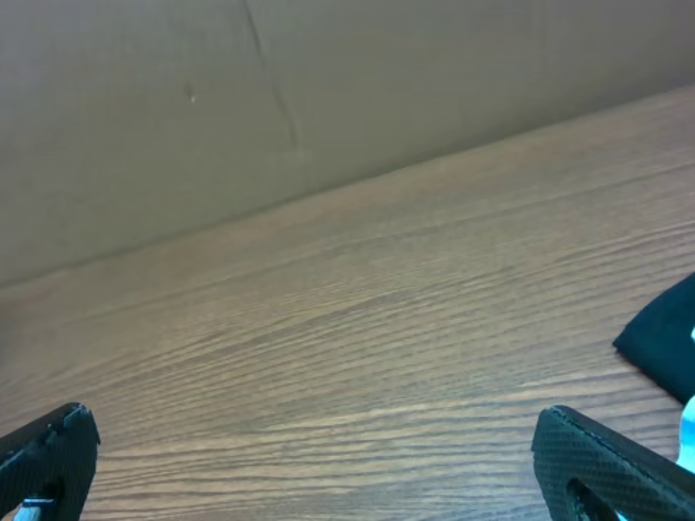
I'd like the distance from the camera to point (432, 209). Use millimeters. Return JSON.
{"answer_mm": 509}
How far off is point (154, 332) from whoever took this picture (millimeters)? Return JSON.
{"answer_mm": 482}
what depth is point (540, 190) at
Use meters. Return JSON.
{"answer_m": 0.472}
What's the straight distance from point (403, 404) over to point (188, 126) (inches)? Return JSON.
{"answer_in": 17.6}
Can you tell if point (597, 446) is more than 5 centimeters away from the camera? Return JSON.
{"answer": true}
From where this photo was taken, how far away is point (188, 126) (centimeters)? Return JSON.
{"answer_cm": 58.1}
